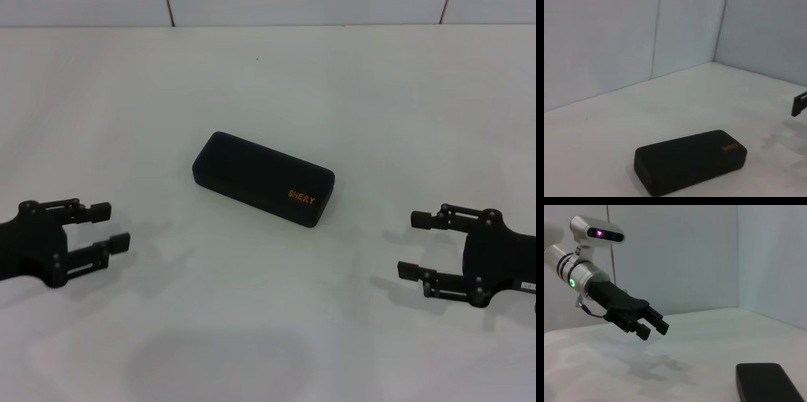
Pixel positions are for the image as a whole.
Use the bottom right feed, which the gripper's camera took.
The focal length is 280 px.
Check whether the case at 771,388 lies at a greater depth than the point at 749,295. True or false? false
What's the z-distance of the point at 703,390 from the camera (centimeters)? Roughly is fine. 45
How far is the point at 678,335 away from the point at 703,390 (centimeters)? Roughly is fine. 27
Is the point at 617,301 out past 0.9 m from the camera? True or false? false
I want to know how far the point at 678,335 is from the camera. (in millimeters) 712
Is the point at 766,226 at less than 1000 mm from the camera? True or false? true
